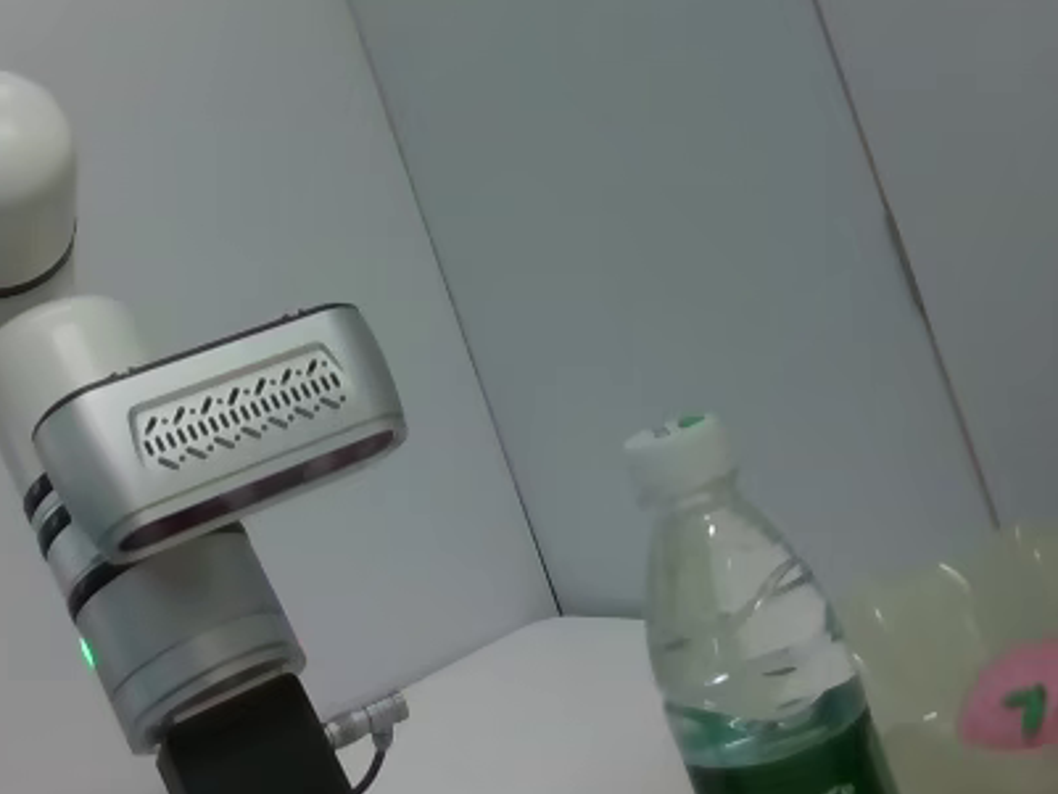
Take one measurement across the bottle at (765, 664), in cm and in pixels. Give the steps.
Actual size ≈ 5.7 cm
Opposite edges: (663, 699), (843, 639)
Size in pixels = √((843 − 663)² + (699 − 639)²) = 190 px
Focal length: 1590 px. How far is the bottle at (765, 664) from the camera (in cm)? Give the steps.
Distance = focal length × actual size / size in pixels = 1590 × 5.7 / 190 = 47.7 cm
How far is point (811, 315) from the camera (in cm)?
78.1
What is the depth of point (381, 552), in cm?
101.0
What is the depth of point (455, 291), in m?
1.047
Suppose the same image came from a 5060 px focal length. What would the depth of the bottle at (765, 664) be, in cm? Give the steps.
Distance = focal length × actual size / size in pixels = 5060 × 5.7 / 190 = 151.8 cm
